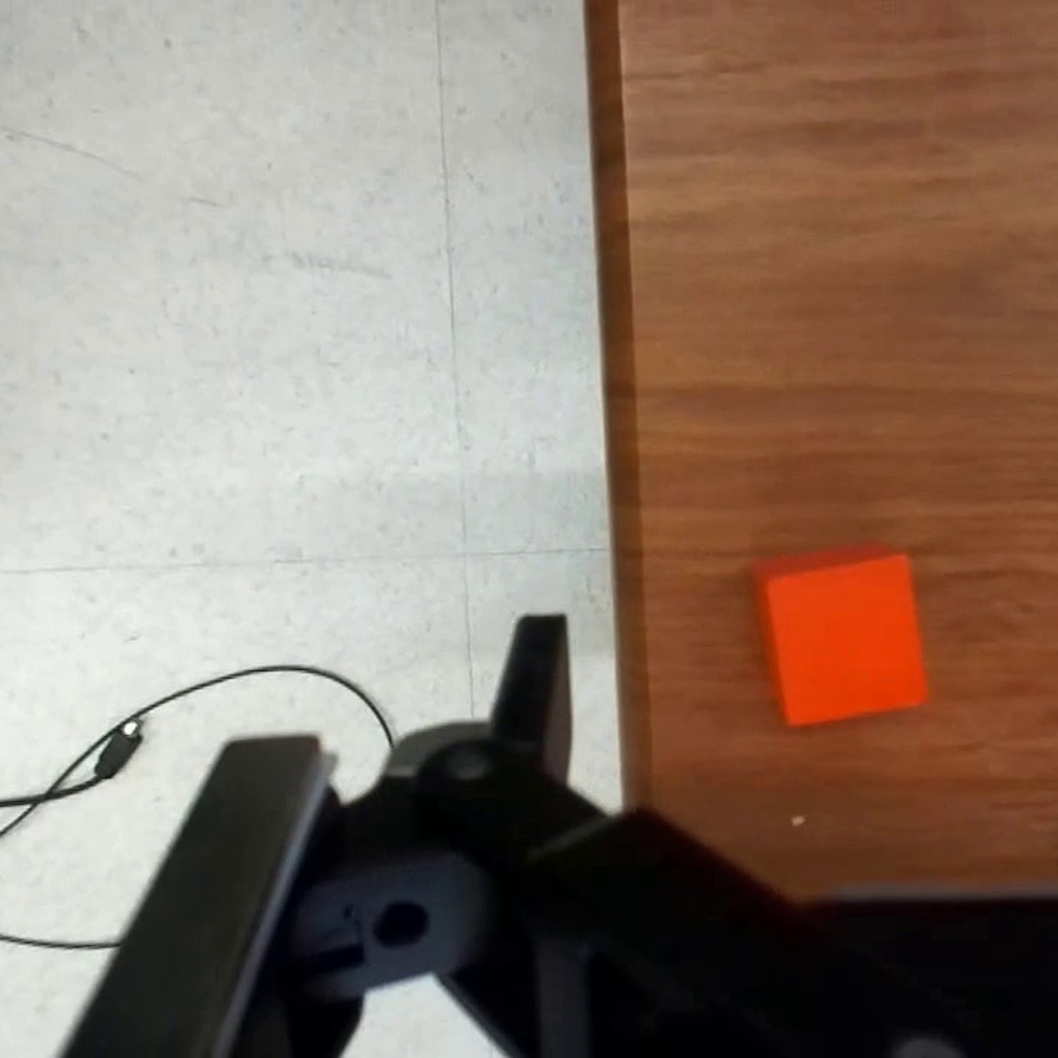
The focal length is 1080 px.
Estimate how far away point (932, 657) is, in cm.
24.5
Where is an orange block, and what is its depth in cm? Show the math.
Position in the image: (836, 592)
Edge pixels: (830, 552), (854, 714)
Span in the image = sqrt((854 - 830)**2 + (714 - 552)**2) = 164 px
True span ~ 3.3 cm
Distance from the camera = focal length * true span / span in the image = 1080 * 3.3 / 164 = 21.7 cm
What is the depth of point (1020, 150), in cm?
23.4
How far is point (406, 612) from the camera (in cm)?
98.4
